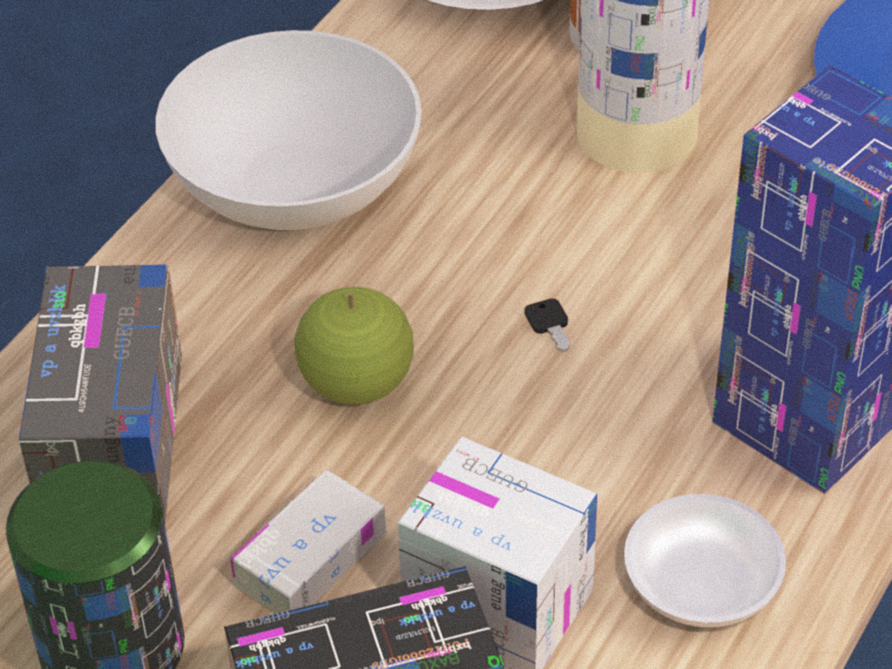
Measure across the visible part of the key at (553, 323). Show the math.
True span ≈ 2.1 cm
Endpoints: (537, 333), (567, 317)
Span in pixels = √((567 - 537)² + (333 - 317)²) = 34 px
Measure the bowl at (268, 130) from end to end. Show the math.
True span ≈ 15.7 cm
Endpoints: (156, 130), (418, 130)
Span in pixels = 418 - 156 = 262 px
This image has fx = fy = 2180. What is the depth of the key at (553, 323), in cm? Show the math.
Distance from the camera = focal length · true span / span in pixels = 2180 · 2.1 / 34 = 134.6 cm
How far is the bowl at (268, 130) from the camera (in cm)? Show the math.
Distance from the camera = focal length · true span / span in pixels = 2180 · 15.7 / 262 = 130.6 cm
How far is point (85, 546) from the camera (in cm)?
101.9
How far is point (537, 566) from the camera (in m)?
1.04
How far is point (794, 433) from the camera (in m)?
1.16
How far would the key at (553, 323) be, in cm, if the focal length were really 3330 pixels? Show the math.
Distance from the camera = focal length · true span / span in pixels = 3330 · 2.1 / 34 = 205.7 cm
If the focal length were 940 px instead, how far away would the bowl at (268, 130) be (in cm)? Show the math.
Distance from the camera = focal length · true span / span in pixels = 940 · 15.7 / 262 = 56.3 cm
